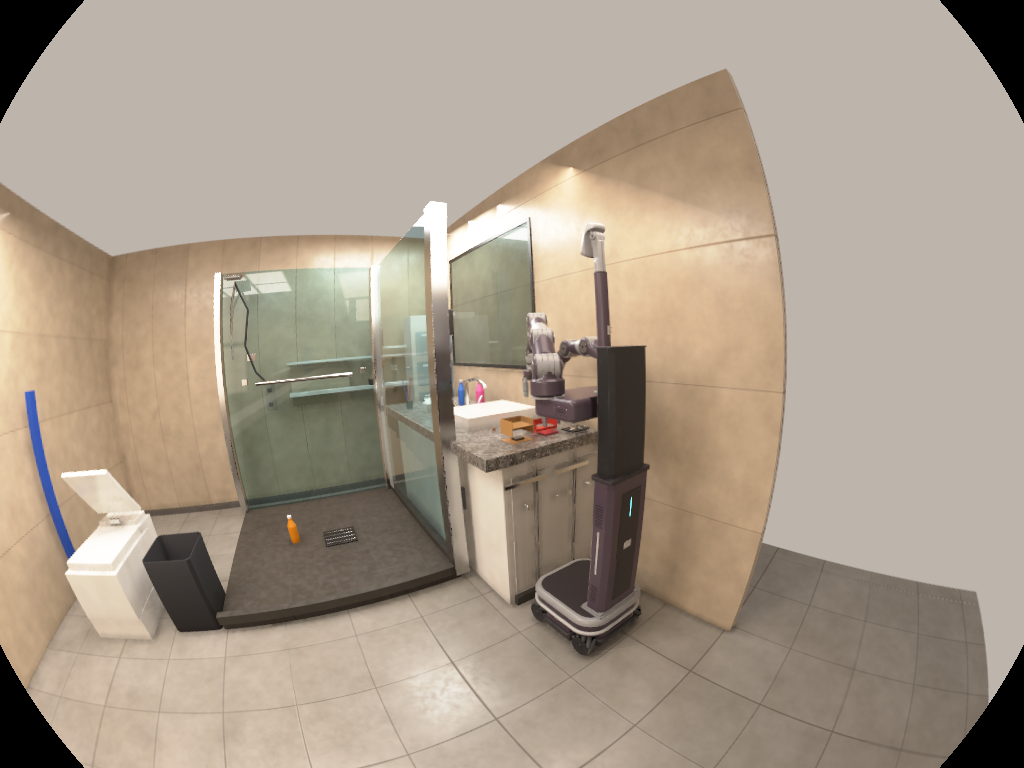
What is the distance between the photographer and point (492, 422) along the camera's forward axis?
2042 millimetres

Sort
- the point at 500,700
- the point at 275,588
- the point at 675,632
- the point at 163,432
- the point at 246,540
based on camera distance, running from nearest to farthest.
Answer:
the point at 500,700, the point at 675,632, the point at 275,588, the point at 246,540, the point at 163,432

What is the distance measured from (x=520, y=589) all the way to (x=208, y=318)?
346.8cm

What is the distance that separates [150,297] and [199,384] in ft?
3.459

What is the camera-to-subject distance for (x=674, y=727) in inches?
28.86

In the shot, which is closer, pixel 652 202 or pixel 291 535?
pixel 652 202

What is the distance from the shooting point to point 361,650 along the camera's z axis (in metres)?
1.222

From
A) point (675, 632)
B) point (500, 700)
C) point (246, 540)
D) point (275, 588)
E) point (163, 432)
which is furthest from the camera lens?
point (163, 432)

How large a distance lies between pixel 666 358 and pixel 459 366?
2.178 m

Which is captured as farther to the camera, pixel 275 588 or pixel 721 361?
pixel 275 588

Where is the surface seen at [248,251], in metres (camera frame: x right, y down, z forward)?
(-2.559, -1.287, 2.509)

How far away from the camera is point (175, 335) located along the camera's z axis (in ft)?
7.067

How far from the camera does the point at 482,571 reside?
1.882 m

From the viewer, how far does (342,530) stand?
2279mm

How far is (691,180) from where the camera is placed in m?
1.201

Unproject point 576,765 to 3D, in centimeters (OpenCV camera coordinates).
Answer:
(22.3, 131.8, 65.2)

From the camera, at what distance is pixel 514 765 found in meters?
0.673

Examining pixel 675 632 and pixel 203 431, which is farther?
pixel 203 431

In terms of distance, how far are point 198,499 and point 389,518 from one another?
215.4 cm

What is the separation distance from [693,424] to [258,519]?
10.839 feet

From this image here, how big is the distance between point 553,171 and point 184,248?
135.52 inches

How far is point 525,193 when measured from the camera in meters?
2.174

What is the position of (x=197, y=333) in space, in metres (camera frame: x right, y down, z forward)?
(-2.974, -0.478, 2.296)
